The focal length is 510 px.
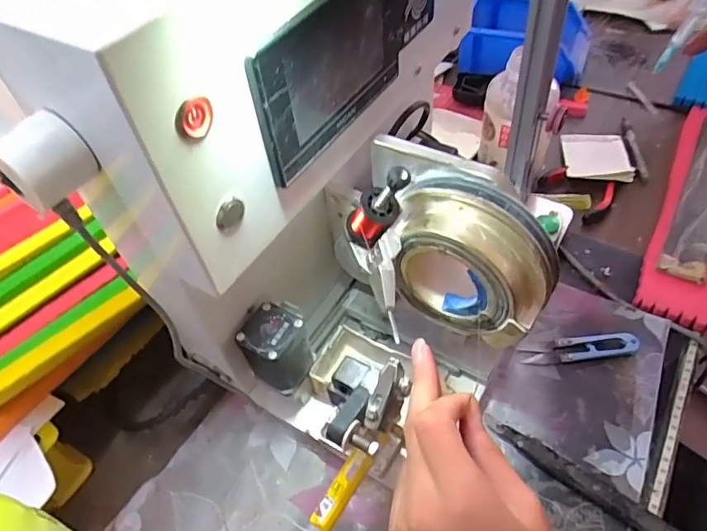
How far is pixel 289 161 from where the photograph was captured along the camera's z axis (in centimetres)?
30.1

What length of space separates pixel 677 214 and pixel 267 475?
48.1cm

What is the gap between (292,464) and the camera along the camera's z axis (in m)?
0.432

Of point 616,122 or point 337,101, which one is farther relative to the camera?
point 616,122

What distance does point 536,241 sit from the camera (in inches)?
12.28

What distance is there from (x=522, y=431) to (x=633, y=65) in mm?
579

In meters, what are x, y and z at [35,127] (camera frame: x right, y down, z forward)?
(-0.147, -0.064, 0.235)

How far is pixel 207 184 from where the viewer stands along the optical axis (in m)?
0.259

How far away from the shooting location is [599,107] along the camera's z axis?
2.234 feet

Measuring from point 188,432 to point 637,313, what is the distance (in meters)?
0.431

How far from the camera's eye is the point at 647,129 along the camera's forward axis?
2.109ft

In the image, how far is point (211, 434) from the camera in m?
0.455

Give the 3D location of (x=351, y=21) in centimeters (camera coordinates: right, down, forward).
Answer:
(-0.1, -14.5, 30.2)

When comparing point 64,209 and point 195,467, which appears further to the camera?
point 195,467

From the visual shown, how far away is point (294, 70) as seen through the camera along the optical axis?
274 mm

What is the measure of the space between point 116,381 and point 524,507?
1.282 ft

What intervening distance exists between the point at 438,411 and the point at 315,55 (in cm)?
20.7

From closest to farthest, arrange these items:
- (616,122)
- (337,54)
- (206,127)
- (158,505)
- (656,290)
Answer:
(206,127) → (337,54) → (158,505) → (656,290) → (616,122)

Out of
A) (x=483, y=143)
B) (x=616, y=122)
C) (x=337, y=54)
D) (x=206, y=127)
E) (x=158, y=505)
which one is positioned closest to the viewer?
(x=206, y=127)

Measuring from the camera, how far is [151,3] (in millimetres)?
206

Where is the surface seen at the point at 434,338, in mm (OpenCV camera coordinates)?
(71, 64, 447)

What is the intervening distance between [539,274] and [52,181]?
27.5 centimetres

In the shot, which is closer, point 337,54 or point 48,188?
point 48,188
